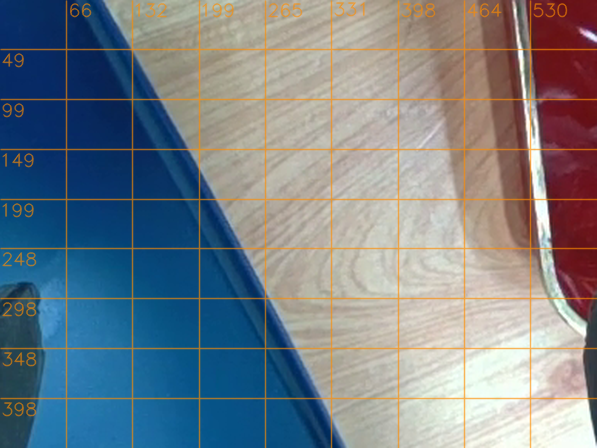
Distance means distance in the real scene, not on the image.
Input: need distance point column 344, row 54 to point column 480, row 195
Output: 4.8 centimetres.
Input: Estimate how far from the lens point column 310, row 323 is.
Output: 22.9 centimetres.
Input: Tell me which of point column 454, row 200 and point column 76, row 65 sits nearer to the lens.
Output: Point column 76, row 65.
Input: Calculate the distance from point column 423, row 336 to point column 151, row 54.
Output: 9.3 centimetres.
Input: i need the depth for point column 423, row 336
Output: 23.9 centimetres.
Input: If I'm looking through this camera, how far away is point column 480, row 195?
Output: 23.0 centimetres.
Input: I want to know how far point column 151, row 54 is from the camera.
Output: 19.7 centimetres.
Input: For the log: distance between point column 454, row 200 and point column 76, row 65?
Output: 9.0 centimetres.
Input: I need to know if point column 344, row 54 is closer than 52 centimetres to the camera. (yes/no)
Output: Yes.
